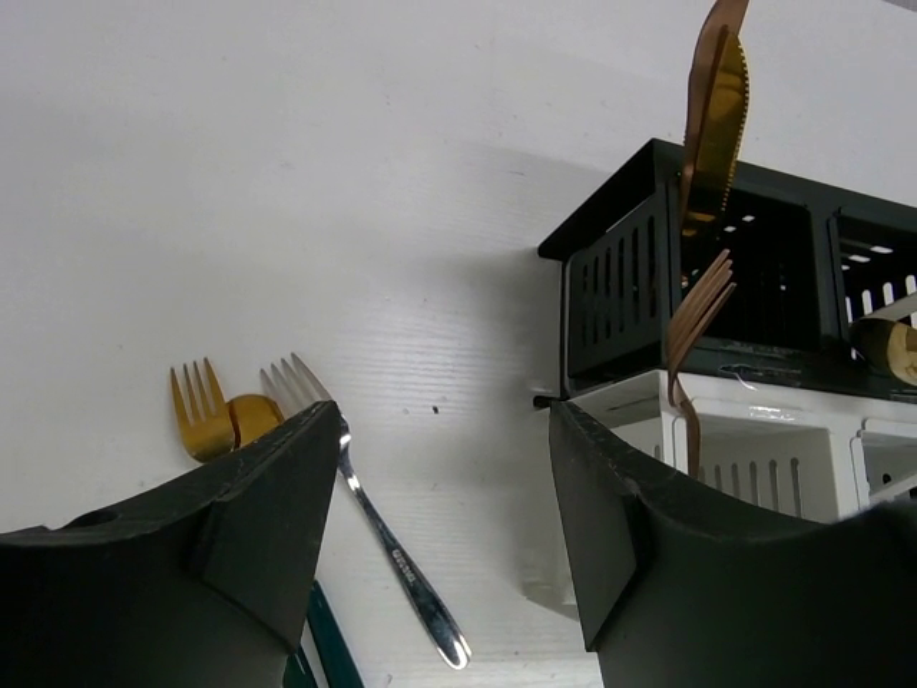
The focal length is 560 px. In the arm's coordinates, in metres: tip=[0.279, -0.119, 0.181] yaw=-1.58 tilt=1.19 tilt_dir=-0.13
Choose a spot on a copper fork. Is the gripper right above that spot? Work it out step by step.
Copper fork: pixel (202, 412)
Going straight down, the gripper lands at: (362, 464)
Error right in the image: about -0.083 m
Error up in the image: about 0.023 m
Image right, in the arm's axes = (cos(yaw), sin(yaw)) = (cos(-1.58), sin(-1.58)) = (-0.009, -1.000)
Image up, in the arm's axes = (-sin(yaw), cos(yaw)) = (1.000, -0.009)
Move = error right * image right + error up * image up = -0.083 * (-0.009, -1.000) + 0.023 * (1.000, -0.009) = (0.024, 0.083) m
Goal = tip + move = (0.279, -0.119) + (0.024, 0.083) = (0.303, -0.036) m
Distance to move = sqrt(0.024^2 + 0.083^2) = 0.086 m
Lined up (within 0.02 m)? 0.086 >= 0.02, so no
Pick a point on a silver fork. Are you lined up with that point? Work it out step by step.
Silver fork: pixel (294, 379)
Going straight down, the gripper lands at: (362, 464)
Error right in the image: about -0.039 m
Error up in the image: about 0.045 m
Image right, in the arm's axes = (cos(yaw), sin(yaw)) = (cos(-1.58), sin(-1.58)) = (-0.009, -1.000)
Image up, in the arm's axes = (-sin(yaw), cos(yaw)) = (1.000, -0.009)
Move = error right * image right + error up * image up = -0.039 * (-0.009, -1.000) + 0.045 * (1.000, -0.009) = (0.045, 0.039) m
Goal = tip + move = (0.279, -0.119) + (0.045, 0.039) = (0.324, -0.080) m
Distance to move = sqrt(0.045^2 + 0.039^2) = 0.060 m
Lined up (within 0.02 m)? 0.060 >= 0.02, so no
